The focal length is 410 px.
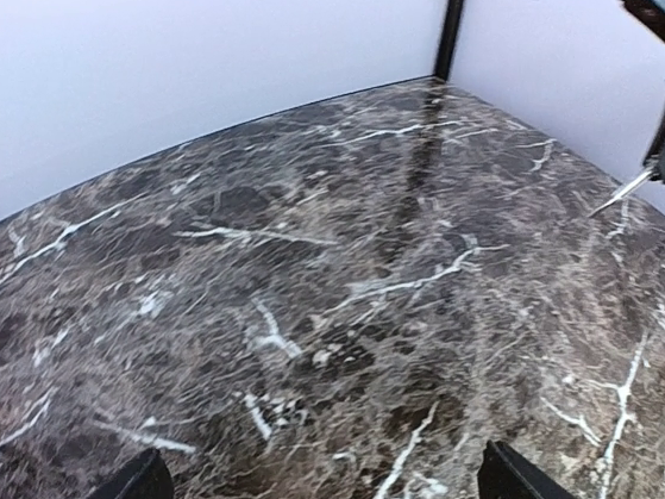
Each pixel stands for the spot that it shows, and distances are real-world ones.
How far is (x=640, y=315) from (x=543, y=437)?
0.731 ft

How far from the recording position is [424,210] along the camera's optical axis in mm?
466

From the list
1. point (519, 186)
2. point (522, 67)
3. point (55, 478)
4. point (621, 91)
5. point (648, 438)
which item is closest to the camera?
point (55, 478)

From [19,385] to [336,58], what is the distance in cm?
65.9

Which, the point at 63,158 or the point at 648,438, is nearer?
the point at 648,438

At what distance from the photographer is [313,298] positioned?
0.362 meters

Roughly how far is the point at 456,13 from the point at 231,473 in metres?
0.903

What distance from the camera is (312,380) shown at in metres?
0.304

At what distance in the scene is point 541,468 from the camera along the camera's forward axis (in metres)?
0.257

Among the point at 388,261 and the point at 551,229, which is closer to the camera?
the point at 388,261

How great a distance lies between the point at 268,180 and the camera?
0.482m

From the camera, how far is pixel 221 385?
29.4 cm

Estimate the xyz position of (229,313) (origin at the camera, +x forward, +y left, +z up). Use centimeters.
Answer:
(34.2, 8.9, -5.5)

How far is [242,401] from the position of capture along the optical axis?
0.285 m

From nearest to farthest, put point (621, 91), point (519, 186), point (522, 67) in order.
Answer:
point (519, 186) < point (621, 91) < point (522, 67)

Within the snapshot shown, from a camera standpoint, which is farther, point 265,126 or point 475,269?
point 265,126

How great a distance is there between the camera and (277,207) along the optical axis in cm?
44.7

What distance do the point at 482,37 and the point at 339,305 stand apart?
2.354ft

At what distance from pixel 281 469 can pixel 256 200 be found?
29.3 centimetres

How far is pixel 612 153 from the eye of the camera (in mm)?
642

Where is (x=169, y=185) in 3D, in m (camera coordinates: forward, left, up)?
(0.464, 0.197, 0.078)

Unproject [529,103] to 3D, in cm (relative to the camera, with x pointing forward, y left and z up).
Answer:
(74.3, -41.1, 30.3)

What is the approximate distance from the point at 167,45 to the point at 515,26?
65.8 cm
